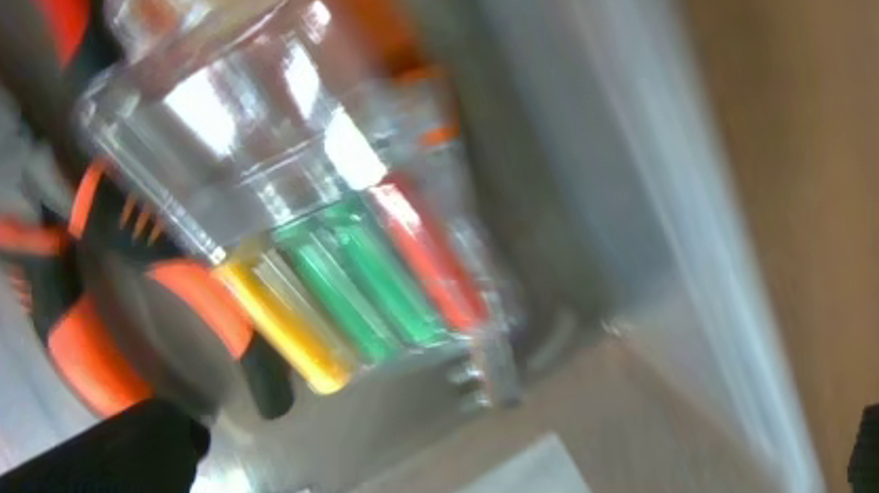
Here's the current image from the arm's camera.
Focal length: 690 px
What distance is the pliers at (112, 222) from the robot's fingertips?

approx. 149 millimeters

